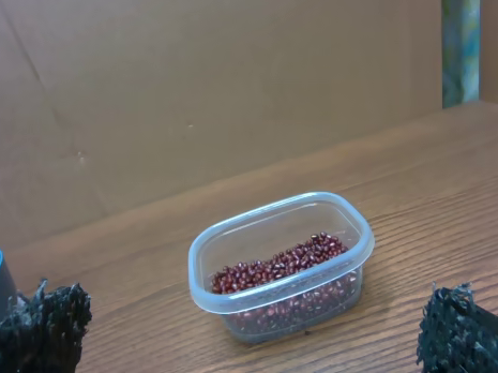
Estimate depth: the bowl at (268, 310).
274 millimeters.

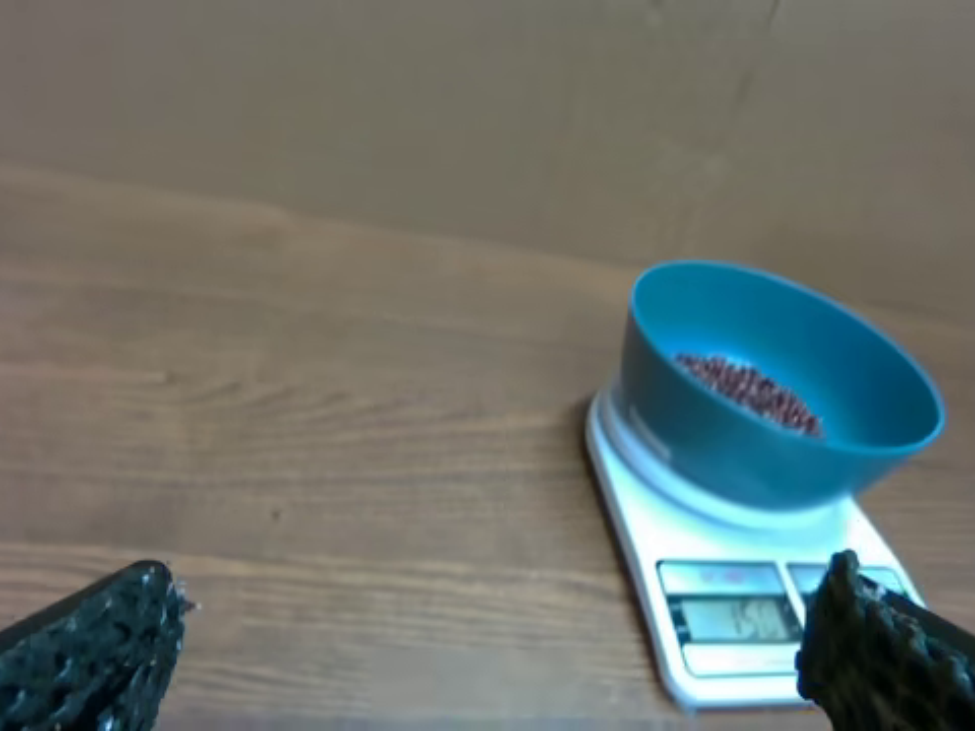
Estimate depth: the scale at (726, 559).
324 millimeters.

